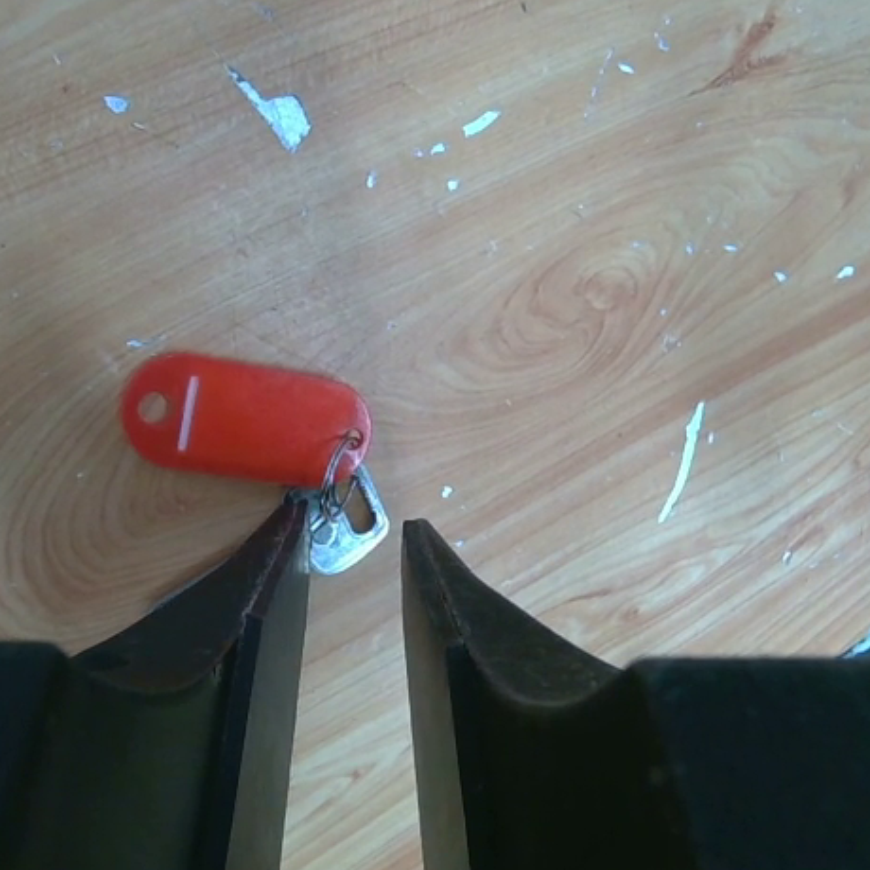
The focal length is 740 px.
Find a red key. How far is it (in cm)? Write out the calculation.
Location: (210, 415)
Endpoints: (121, 400), (368, 441)
Apparent span = sqrt((368 - 121)^2 + (441 - 400)^2) = 250 px
Actual span: about 4.9 cm
Distance from the camera = focal length * actual span / apparent span = 740 * 4.9 / 250 = 14.5 cm
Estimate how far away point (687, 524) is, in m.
0.21
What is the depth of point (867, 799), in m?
0.03
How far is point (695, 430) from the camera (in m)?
0.20
